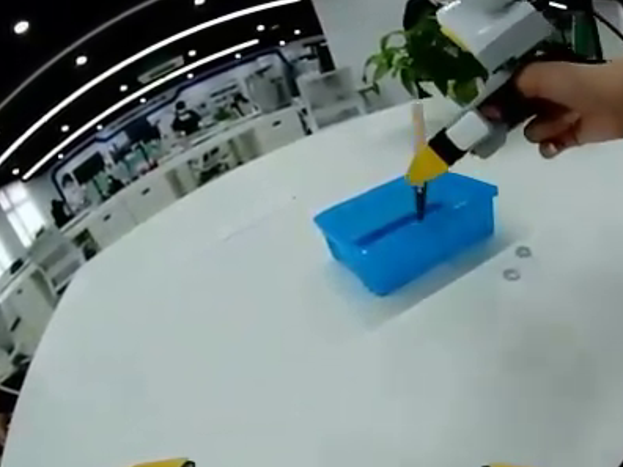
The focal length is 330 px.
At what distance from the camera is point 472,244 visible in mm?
316

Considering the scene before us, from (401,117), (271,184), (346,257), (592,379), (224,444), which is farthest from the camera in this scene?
(401,117)

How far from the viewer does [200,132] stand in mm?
4925

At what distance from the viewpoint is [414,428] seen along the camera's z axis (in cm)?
17.5

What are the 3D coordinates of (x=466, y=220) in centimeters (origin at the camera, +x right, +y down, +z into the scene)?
(14.9, -1.7, 29.9)

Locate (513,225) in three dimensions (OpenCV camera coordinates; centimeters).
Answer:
(22.3, -1.9, 32.4)

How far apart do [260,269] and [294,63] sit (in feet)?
17.264

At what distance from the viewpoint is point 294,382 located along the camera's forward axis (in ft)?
0.798

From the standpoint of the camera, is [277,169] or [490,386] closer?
[490,386]

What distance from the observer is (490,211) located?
30.6 centimetres

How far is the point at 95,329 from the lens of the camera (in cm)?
48.1

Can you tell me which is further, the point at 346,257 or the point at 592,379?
the point at 346,257

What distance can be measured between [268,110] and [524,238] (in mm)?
3304

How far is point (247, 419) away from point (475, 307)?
20.7 cm

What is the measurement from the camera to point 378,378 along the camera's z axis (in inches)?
8.64

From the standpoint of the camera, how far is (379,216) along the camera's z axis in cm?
39.0

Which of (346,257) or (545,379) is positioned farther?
(346,257)

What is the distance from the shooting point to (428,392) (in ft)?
0.635

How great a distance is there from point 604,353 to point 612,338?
0.017 metres

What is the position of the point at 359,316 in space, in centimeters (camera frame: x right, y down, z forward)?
(4.2, 7.3, 28.4)

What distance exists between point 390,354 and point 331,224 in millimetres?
175

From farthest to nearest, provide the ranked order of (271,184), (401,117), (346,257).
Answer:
(401,117) → (271,184) → (346,257)

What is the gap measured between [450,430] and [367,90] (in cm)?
302.2
